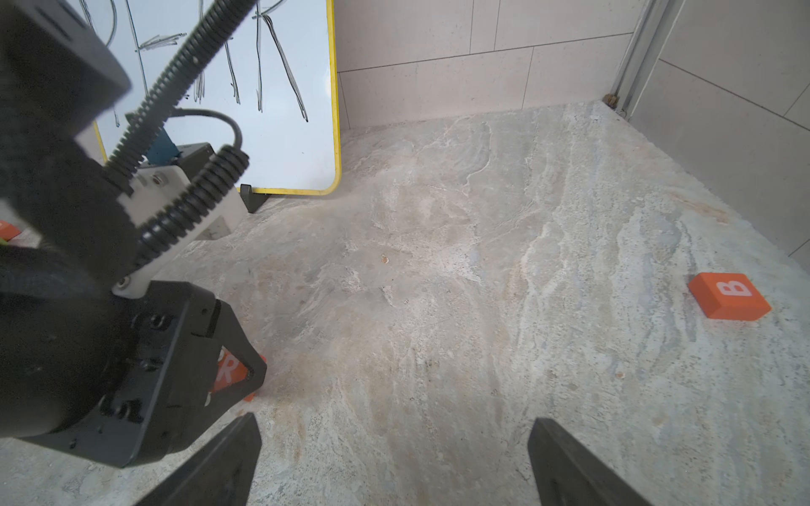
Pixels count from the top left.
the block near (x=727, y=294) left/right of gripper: right
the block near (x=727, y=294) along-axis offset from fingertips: 11.8 cm
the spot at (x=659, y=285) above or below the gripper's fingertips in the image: above
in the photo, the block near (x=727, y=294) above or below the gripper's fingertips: above
